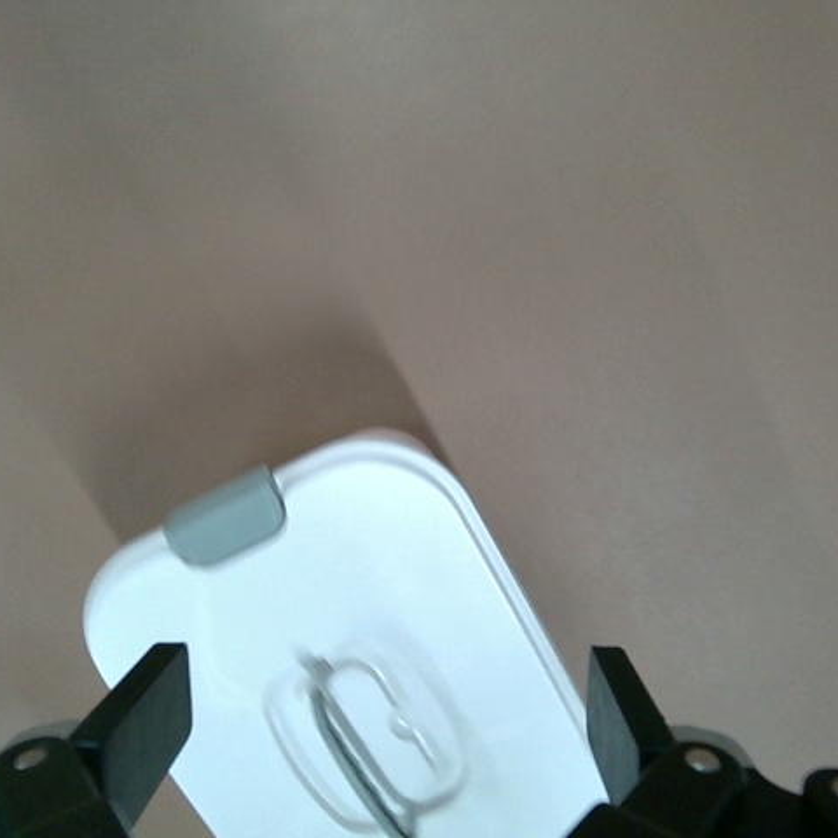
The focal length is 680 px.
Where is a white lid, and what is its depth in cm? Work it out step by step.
Position in the image: (381, 681)
Endpoints: (175, 778), (522, 597)
Size in the image = sqrt((522 - 175)^2 + (778 - 597)^2) = 391 px
True size ≈ 23.5 cm
Distance = focal length * true size / size in the image = 680 * 23.5 / 391 = 40.9 cm
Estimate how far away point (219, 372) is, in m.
0.496
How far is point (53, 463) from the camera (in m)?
0.512
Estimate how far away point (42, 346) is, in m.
0.491
